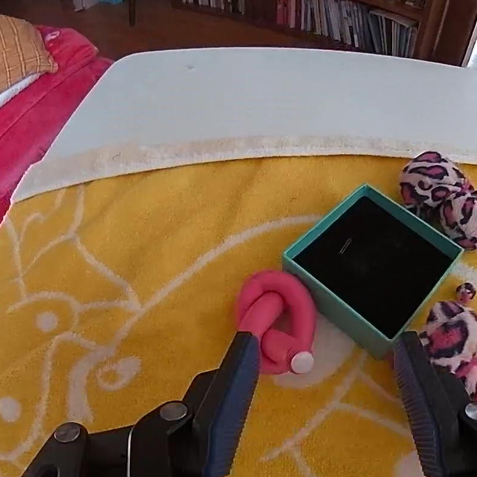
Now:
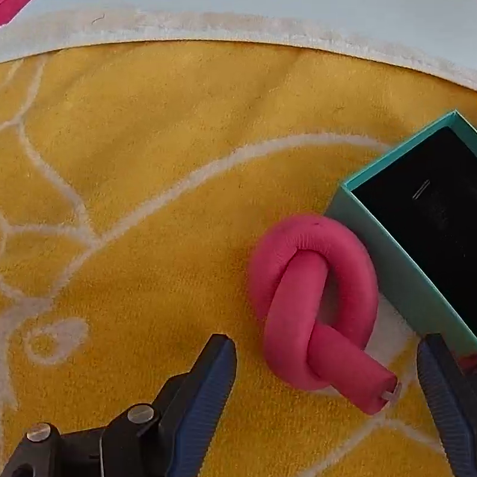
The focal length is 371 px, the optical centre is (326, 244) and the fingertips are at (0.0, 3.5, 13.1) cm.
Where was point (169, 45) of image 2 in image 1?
[170, 171]
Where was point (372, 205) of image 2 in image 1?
[310, 262]
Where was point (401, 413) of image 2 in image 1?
[352, 399]
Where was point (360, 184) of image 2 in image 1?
[298, 252]
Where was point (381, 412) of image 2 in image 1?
[336, 398]
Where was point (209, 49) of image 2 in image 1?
[198, 170]
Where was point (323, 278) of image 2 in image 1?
[280, 307]
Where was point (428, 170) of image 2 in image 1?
[351, 231]
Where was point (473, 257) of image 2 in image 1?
[388, 284]
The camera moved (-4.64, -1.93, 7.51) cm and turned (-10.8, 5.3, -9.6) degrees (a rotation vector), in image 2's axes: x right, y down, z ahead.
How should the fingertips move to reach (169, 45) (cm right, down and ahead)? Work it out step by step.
Match in image 1: (170, 171)
Lens distortion: too large to triangulate
Depth by eye ≈ 17.5 cm
Right of the camera ≈ -8.9 cm
Down from the camera ≈ -11.3 cm
Offset = (right, down, depth) − fingertips = (-8.9, -11.3, 17.5) − (0.0, 3.5, 13.1) = (-8.9, -14.8, 4.4) cm
Between the fingers? no
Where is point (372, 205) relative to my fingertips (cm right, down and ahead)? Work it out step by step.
Match in image 1: (310, 262)
Lens distortion: small
With the camera's turn undone = (310, 262) rotated by (10.8, -5.3, 9.6) degrees = (278, 186)
Shift in x = 278 − 372 = -94 px
Pixels from centre = 278 − 326 = -48 px
Depth = (focal length × move right − pixels from centre × move ahead) / shift = (371 × (-4.64) − (-48) × 7.51) / (-94) = (-1721.44 − (-360.48)) / (-94) = -1360.96 / (-94) = 14.5 cm
Right of the camera = (x − centre x) × depth / focal length = (372 − 326) × 14.5 / 371 = 1.8 cm
Down from the camera = (y − centre y) × depth / focal length = (205 − 244) × 14.5 / 371 = -1.5 cm
Offset = (right, down, depth) − fingertips = (1.8, -1.5, 14.5) − (0.0, 3.5, 13.1) = (1.8, -5.0, 1.4) cm
Between the fingers? no
